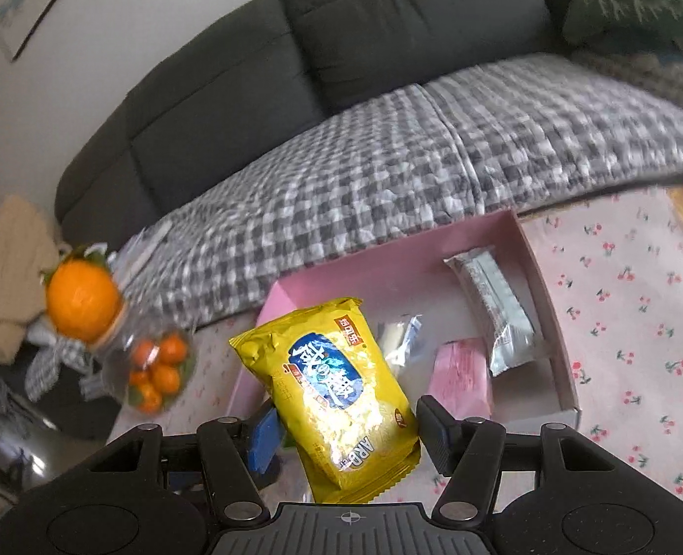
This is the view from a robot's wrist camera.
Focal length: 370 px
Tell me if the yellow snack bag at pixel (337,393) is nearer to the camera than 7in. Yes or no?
Yes.

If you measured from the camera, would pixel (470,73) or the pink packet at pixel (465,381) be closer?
The pink packet at pixel (465,381).

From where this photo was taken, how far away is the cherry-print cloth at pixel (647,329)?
About 190mm from the camera.

